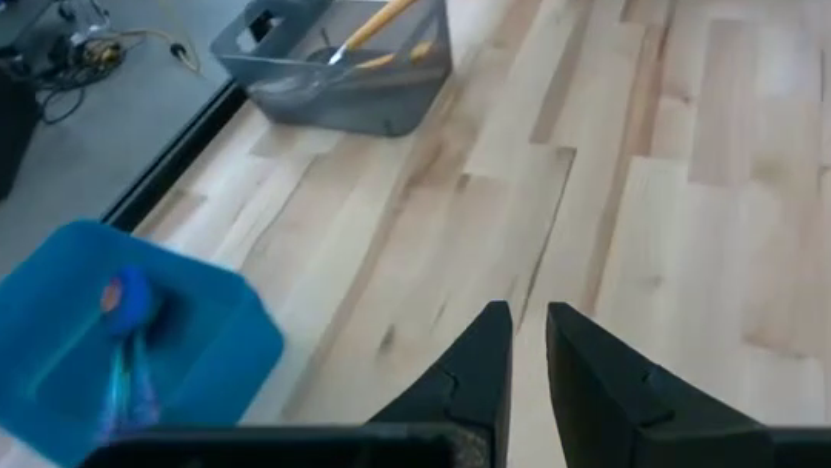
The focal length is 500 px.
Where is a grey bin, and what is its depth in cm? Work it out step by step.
Location: (279, 66)
Edges: (212, 51), (451, 59)
Span in the image = √((451 - 212)² + (59 - 51)²) = 239 px
Actual span ≈ 21.9 cm
Depth = focal length · actual span / span in the image = 500 · 21.9 / 239 = 45.8 cm
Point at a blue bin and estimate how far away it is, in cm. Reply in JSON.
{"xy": [56, 371], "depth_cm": 36.2}
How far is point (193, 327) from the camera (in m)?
0.365
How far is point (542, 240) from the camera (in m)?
0.365
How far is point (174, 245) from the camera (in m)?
0.422
